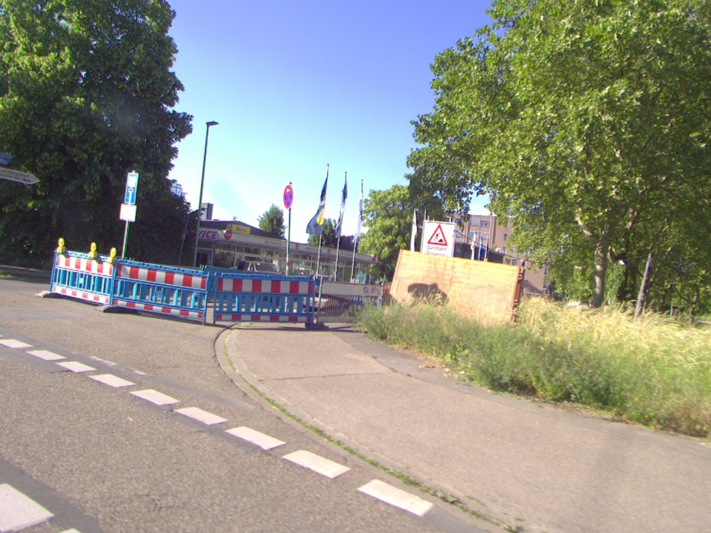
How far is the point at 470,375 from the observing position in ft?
24.1

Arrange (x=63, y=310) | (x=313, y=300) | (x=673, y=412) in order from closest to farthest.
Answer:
(x=673, y=412) → (x=63, y=310) → (x=313, y=300)

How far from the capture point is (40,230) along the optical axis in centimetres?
1886

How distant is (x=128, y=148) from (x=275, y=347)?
15.9 m

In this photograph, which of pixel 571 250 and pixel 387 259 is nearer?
pixel 571 250

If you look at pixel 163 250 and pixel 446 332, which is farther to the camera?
pixel 163 250

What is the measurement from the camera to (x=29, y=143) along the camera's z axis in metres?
18.3

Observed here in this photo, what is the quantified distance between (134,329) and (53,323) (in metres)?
1.26

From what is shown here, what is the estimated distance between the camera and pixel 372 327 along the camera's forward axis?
32.9 feet

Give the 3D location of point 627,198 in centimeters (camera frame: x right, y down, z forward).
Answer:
(787, -190, 1486)

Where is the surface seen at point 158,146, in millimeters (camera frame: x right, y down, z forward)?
(-8641, -5077, 22234)

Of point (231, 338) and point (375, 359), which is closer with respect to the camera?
point (375, 359)

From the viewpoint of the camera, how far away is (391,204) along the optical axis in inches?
2771

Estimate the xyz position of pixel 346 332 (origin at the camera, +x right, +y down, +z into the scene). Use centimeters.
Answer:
(-18, 136, 1081)

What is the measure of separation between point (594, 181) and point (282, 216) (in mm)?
65271

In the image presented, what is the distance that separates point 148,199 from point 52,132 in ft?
13.8

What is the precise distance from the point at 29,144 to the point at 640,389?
66.8 ft

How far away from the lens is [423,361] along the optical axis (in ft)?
27.6

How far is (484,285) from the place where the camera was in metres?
12.2

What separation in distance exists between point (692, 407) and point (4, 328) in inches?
360

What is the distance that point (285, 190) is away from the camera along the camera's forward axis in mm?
12628

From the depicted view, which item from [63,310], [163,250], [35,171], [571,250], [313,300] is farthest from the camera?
[571,250]

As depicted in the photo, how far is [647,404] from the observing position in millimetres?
5966
